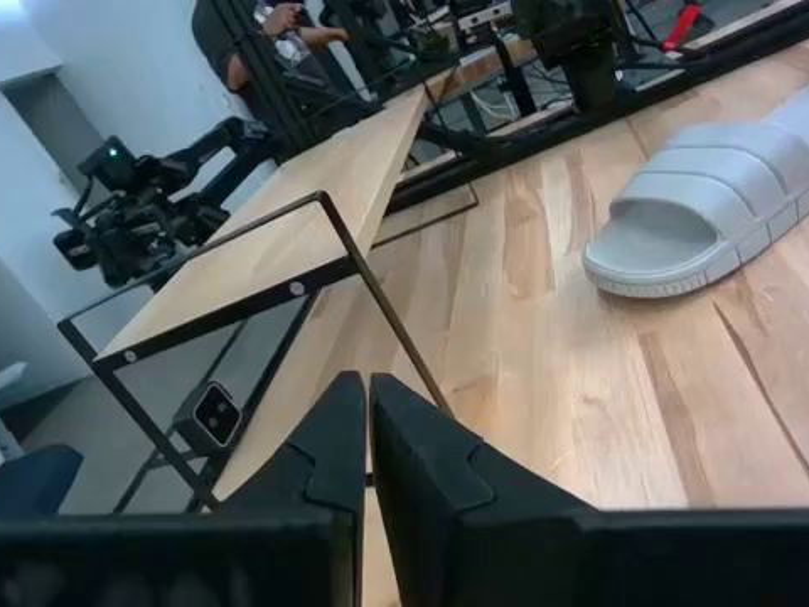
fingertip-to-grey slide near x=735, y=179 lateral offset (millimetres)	right: 236
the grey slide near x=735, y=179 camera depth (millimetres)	326
